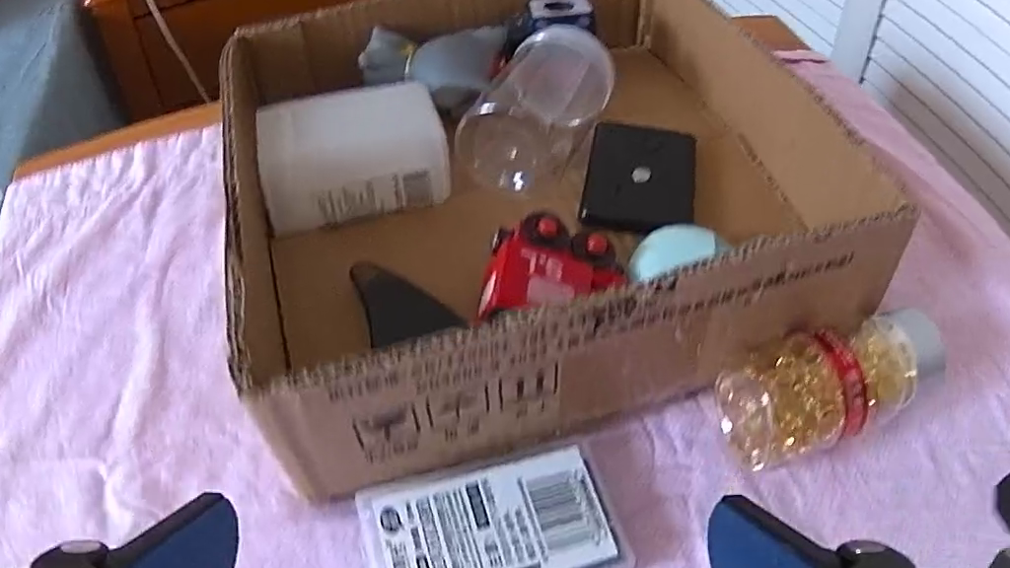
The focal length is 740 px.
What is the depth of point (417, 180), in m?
0.324
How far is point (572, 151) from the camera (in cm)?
32.9
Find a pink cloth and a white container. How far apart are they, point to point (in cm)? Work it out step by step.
Pink cloth: pixel (95, 410), depth ≈ 29.8 cm
White container: pixel (363, 152), depth ≈ 31.3 cm
Gap across the image ≈ 16.6 cm
Depth gap = 31.3 − 29.8 = 1.5 cm
Straight-line distance = √(gap across the image² + depth gap²) = √(16.6² + 1.5²) = 16.7 cm
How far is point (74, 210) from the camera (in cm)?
38.4
